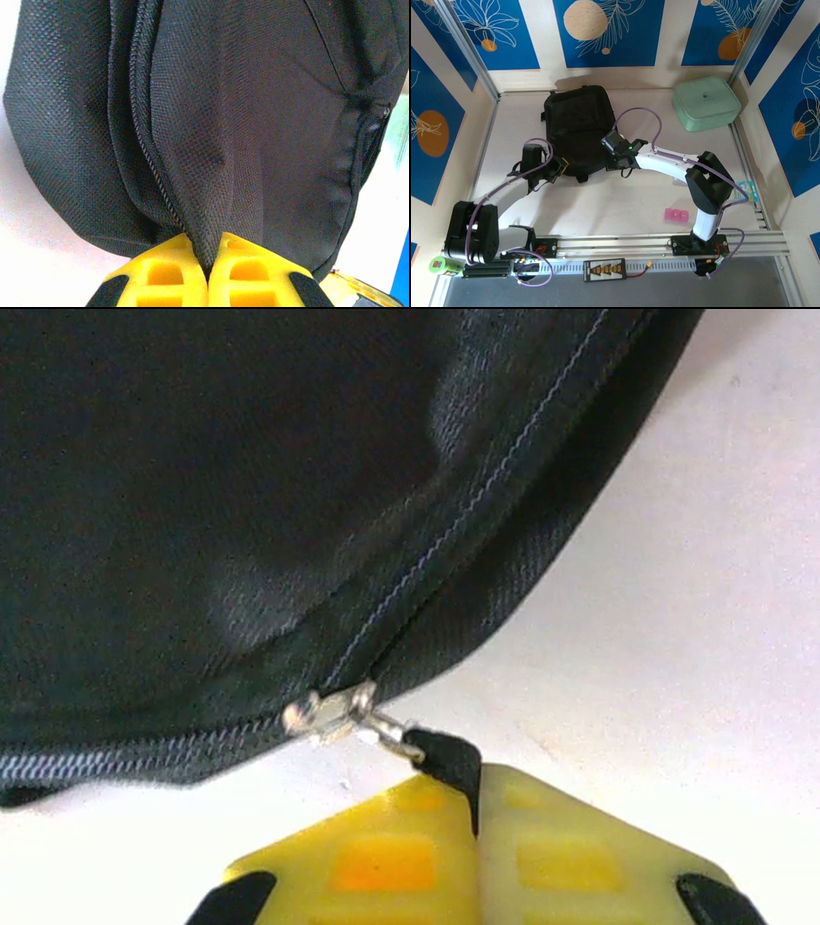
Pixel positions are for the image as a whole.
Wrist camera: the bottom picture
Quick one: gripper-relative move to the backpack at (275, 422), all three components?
Approximately 4.8 centimeters to the left, 3.5 centimeters up and 8.3 centimeters forward.
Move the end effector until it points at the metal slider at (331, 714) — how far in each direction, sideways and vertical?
The move is 2.5 centimeters to the left and 0.0 centimeters up.
